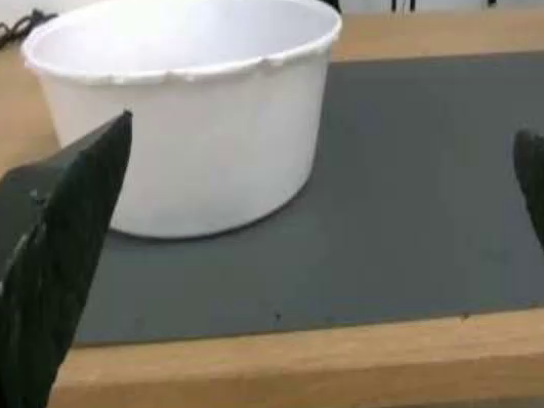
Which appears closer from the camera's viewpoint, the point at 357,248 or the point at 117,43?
the point at 357,248

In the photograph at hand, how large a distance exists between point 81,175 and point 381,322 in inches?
8.03

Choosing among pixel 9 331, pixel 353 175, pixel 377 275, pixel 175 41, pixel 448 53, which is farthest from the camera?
pixel 448 53

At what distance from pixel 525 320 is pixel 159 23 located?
35.7 centimetres

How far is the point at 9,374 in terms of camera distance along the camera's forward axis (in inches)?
3.13

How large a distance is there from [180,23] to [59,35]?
0.116m

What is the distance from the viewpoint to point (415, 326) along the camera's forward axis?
269mm

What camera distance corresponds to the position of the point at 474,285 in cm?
29.0

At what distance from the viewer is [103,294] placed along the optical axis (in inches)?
11.68

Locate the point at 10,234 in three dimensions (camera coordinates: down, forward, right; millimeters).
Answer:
(4, 83, -43)

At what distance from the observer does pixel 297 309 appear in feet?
0.924

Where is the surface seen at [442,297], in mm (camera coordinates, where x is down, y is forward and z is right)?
(40, 284, 97)

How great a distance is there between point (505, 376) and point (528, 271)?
0.063 metres

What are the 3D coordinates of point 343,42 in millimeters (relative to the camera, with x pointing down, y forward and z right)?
(-174, 700, 103)

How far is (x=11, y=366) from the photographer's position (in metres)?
0.079

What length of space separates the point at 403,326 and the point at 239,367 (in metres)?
0.088

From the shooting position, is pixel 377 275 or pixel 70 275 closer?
pixel 70 275

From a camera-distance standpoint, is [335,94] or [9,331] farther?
[335,94]

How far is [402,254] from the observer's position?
0.314 m

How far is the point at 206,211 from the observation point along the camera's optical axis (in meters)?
0.321

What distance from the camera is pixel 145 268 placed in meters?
0.313

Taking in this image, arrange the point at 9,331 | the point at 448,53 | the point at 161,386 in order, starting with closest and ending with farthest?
the point at 9,331, the point at 161,386, the point at 448,53

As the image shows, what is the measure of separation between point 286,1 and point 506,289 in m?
0.258
